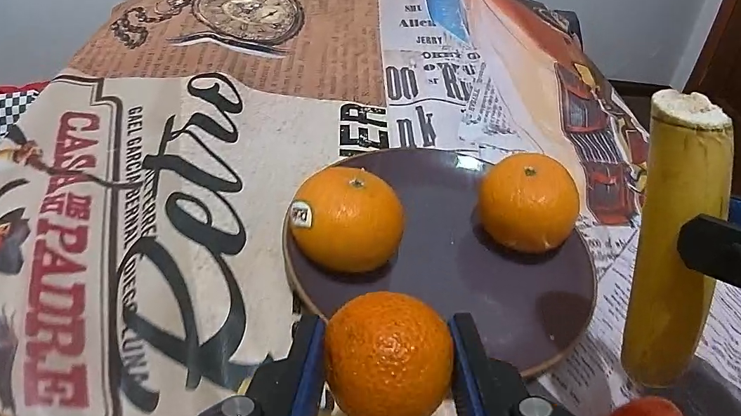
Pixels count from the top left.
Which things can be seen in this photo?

There are three oranges, a dark round plate, a tall yellow object with a pale, rough top, part of something red, and a printed cloth.

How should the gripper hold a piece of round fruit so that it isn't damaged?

Grip it gently around its middle, firmly enough that it doesn't slip but without squashing it.

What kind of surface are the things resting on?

A table covered with a retro print cloth

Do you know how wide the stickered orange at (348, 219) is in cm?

Around 6.1 cm

